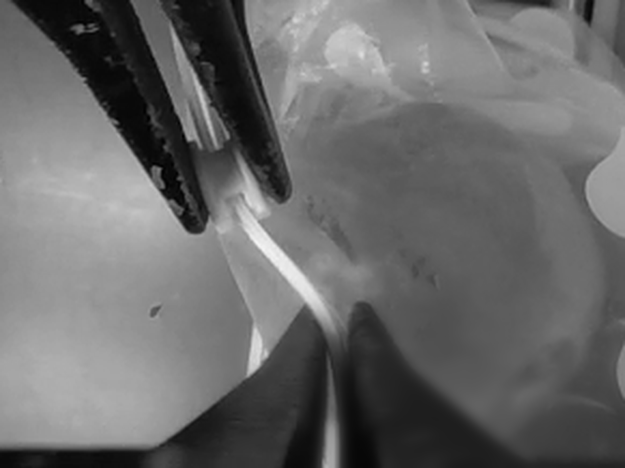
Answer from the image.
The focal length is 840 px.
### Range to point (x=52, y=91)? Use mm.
473 millimetres

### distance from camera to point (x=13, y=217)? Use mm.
486 millimetres

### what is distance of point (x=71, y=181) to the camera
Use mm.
466 millimetres

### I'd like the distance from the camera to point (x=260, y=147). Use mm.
141 millimetres

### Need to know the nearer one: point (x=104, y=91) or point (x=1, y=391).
point (x=104, y=91)

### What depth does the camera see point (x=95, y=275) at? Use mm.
460 millimetres

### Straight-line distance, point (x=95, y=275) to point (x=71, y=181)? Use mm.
54 millimetres

